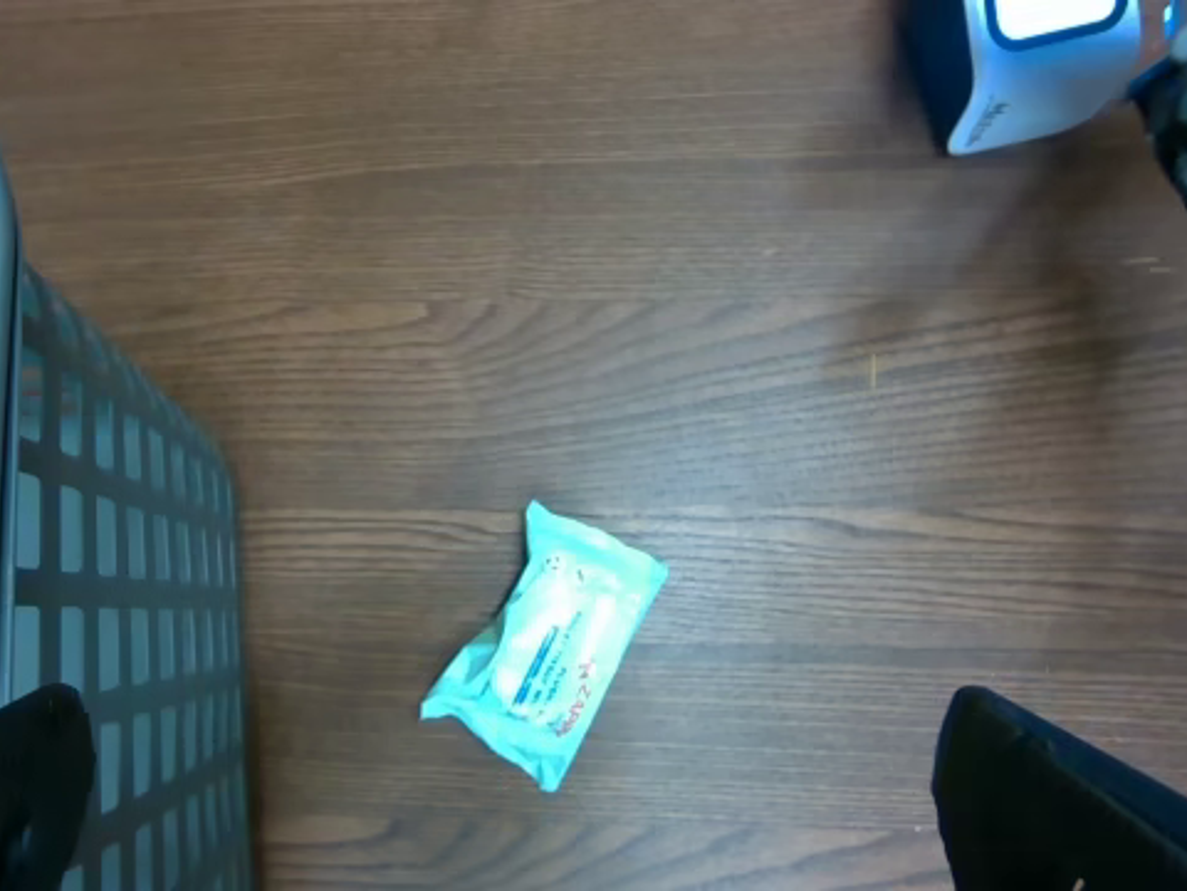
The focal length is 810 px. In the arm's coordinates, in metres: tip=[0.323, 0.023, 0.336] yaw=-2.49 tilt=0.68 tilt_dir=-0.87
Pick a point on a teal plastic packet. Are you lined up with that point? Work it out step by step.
Teal plastic packet: pixel (523, 684)
Where the gripper would land, going straight down: (525, 655)
Error right in the picture ≈ -0.002 m
Error up in the picture ≈ -0.014 m
Picture right, in the arm's axes = (cos(yaw), sin(yaw)) = (cos(-2.49), sin(-2.49)) = (-0.795, -0.606)
Picture up, in the arm's axes = (-sin(yaw), cos(yaw)) = (0.606, -0.795)
Move = error right × picture right + error up × picture up = -0.002 × (-0.795, -0.606) + (-0.014) × (0.606, -0.795) = (-0.007, 0.012) m
Goal = tip + move = (0.323, 0.023) + (-0.007, 0.012) = (0.316, 0.035) m
Length of the move = √((-0.007)² + 0.012²) = 0.014 m
Lined up (within 0.02 m)? 0.014 < 0.02, so yes
